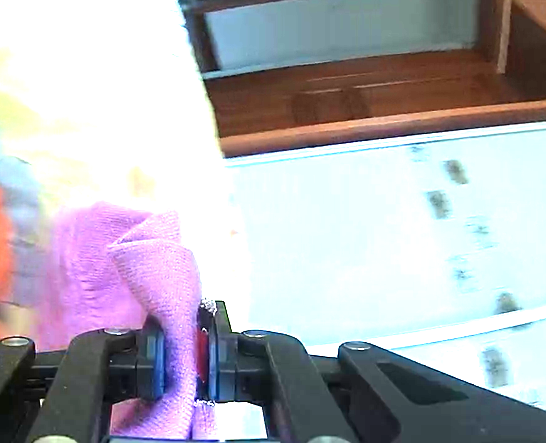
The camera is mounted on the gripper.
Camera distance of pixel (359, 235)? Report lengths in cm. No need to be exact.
Approx. 136cm
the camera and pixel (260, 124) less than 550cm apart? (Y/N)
Y
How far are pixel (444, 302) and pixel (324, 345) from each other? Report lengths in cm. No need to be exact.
Approx. 34cm
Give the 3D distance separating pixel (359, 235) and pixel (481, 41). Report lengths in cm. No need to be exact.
Approx. 218cm
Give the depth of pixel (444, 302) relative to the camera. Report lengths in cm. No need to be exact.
Approx. 116cm
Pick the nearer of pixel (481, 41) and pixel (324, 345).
Pixel (324, 345)
